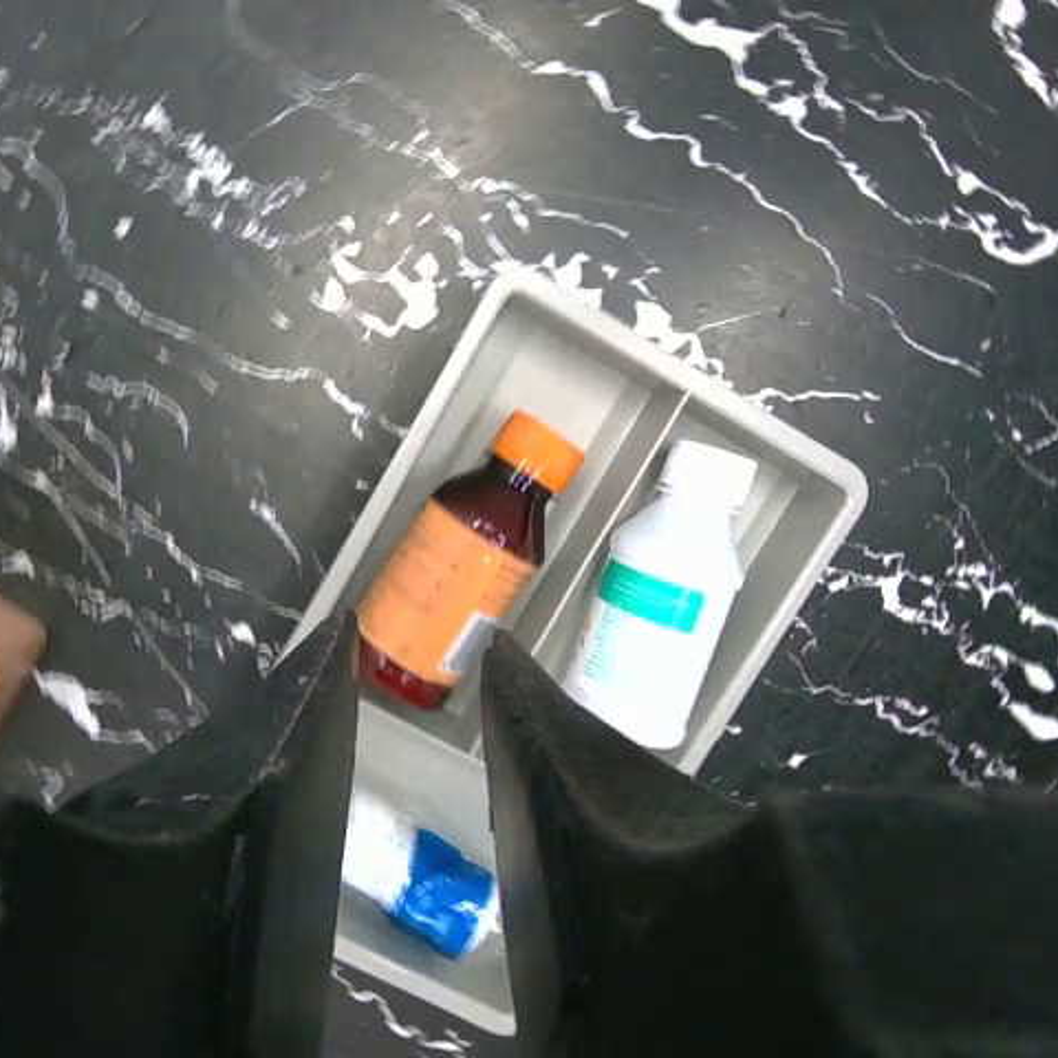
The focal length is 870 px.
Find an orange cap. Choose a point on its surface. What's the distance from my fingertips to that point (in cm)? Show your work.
Where the fingertips would meet: at (416, 645), depth ~ 14.9 cm
Orange cap: at (527, 441), depth ~ 27.5 cm
Forward = object depth - fingertip depth = 27.5 - 14.9 = 12.6 cm
Right of the fingertips ~ 3.4 cm
Down from the fingertips ~ -4.8 cm
Straight-line distance = sqrt(forward**2 + right**2 + down**2) = sqrt(12.6**2 + 3.4**2 + (-4.8)**2) = 13.9 cm
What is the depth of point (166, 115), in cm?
28.7
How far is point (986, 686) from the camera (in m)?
0.335
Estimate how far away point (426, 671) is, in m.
0.275
